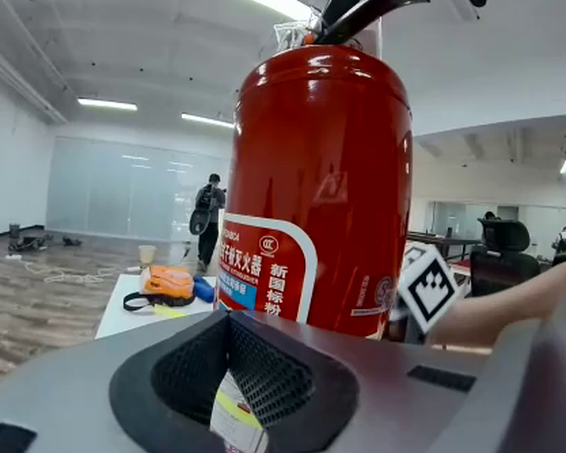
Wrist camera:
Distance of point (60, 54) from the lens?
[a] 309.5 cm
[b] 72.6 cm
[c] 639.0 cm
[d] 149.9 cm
d
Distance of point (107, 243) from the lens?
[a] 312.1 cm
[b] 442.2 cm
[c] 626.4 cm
a
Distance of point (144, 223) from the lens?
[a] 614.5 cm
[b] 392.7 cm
b
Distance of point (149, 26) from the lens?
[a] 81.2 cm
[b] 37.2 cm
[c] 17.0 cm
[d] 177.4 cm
d
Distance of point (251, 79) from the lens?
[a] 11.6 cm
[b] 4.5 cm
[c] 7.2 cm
a
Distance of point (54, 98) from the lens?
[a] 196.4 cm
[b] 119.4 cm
a
